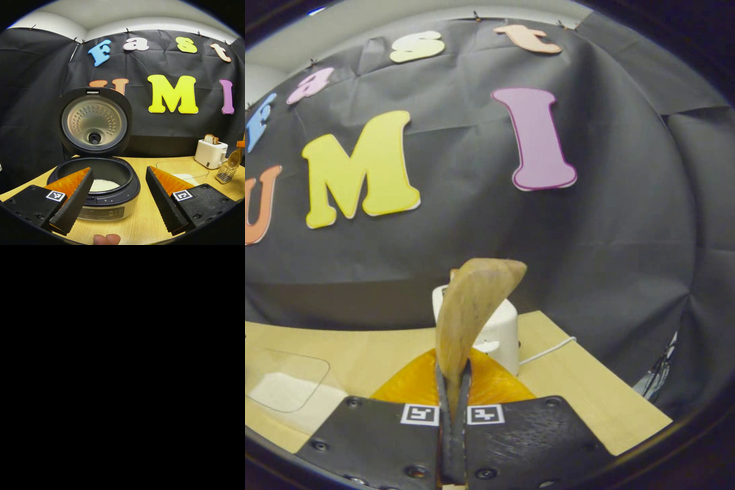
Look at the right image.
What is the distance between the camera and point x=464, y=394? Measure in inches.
~3.1 in

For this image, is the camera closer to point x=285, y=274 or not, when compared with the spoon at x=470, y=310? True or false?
false

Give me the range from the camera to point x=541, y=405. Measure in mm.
~64 mm

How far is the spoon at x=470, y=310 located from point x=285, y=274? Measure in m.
~0.731 m

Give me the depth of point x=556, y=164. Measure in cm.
~46.2 cm

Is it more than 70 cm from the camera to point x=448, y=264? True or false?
false

